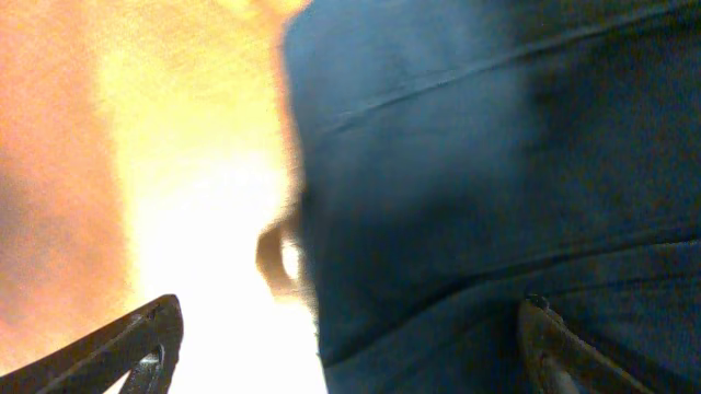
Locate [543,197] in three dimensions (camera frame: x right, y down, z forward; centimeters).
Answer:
(5.9, 0.1, 10.6)

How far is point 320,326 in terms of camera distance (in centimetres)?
12.0

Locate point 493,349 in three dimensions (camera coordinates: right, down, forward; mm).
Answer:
(45, 48, 109)

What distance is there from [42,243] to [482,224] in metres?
0.16

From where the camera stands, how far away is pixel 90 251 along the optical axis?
0.441ft

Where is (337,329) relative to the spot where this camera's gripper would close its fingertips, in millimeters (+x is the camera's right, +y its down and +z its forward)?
(-3, 10, 24)

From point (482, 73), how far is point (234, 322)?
11.7 cm

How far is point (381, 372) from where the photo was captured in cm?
11.6

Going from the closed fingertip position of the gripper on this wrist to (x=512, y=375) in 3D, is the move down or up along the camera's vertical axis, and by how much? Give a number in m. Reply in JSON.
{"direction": "down", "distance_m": 0.020}

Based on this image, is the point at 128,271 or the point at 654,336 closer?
the point at 654,336

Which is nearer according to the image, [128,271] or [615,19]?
[615,19]

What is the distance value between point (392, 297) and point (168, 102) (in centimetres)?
10.3

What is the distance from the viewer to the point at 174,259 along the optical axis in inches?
5.07

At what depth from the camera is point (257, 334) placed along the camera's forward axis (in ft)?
0.41

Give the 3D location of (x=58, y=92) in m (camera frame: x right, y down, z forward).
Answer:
(-0.109, -0.039, 0.133)

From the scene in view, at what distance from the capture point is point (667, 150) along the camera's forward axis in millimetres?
100

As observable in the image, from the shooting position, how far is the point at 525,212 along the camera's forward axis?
0.351 feet

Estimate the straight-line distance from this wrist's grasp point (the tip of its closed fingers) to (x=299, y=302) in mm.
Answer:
32

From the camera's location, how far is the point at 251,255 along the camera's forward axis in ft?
0.41

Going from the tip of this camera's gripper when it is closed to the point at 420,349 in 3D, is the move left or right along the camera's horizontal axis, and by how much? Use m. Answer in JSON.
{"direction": "right", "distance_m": 0.024}

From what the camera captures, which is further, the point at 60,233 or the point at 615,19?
the point at 60,233

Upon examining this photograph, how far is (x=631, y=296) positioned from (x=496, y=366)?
43mm

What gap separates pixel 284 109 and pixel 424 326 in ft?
0.28

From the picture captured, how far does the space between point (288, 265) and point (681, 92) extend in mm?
127

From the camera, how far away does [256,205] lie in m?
0.12
